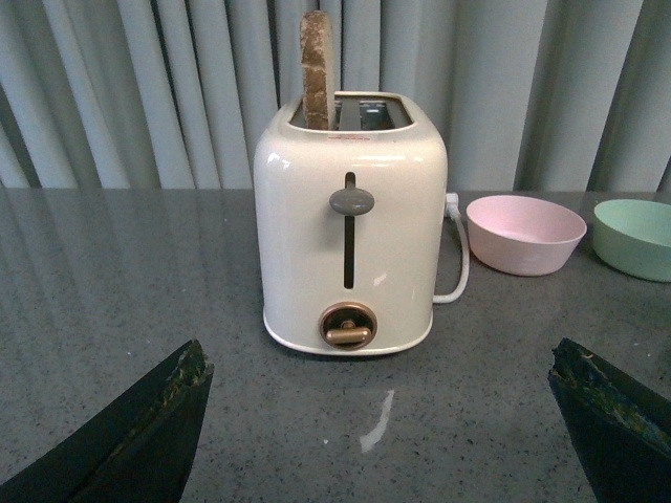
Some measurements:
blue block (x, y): Not in the image.
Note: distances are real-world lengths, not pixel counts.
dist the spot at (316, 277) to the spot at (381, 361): 9.1 cm.
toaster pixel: (352, 230)
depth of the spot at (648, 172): 60.4 cm.
